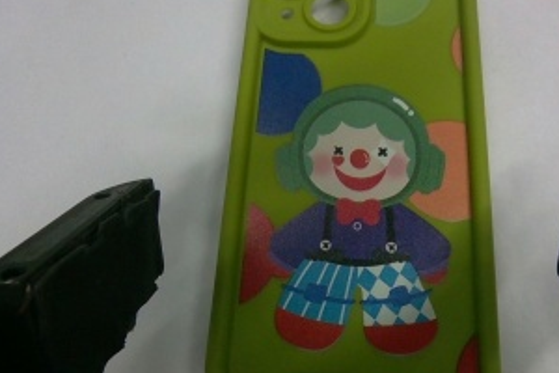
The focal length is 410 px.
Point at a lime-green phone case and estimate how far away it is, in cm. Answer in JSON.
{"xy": [353, 323], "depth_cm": 10.6}
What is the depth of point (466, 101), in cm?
12.3
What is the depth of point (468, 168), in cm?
11.7
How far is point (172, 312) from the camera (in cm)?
12.0
